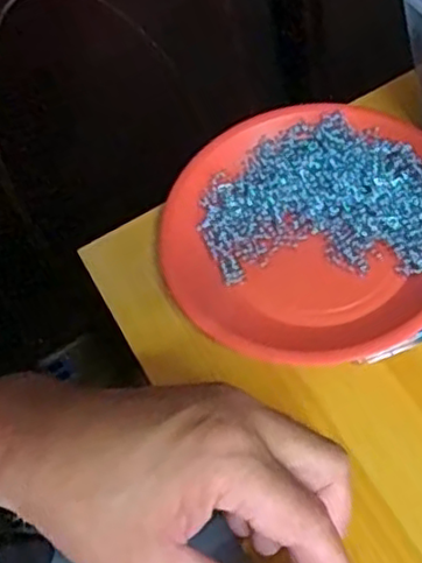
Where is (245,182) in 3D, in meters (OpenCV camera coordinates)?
(0.024, -0.069, 0.494)

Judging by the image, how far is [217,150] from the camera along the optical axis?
50.5 centimetres

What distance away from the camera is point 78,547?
27.6cm

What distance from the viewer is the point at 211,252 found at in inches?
18.80

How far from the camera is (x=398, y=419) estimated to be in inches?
15.53

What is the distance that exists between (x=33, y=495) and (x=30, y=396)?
4.1cm

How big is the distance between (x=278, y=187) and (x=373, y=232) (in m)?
0.074

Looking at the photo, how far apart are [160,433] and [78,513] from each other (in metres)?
0.039

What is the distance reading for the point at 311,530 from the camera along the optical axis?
0.280m

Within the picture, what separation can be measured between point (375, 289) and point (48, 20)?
1.080ft

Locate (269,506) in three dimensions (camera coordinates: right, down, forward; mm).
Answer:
(23, 83, 275)

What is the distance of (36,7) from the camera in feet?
1.818

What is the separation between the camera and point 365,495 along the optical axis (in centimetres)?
38.2

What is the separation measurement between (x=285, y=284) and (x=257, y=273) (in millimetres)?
21

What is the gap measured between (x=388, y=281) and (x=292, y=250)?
0.068m

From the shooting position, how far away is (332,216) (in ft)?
1.530

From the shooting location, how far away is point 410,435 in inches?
15.35

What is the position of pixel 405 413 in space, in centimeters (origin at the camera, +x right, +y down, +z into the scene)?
(10.8, 7.3, 39.5)
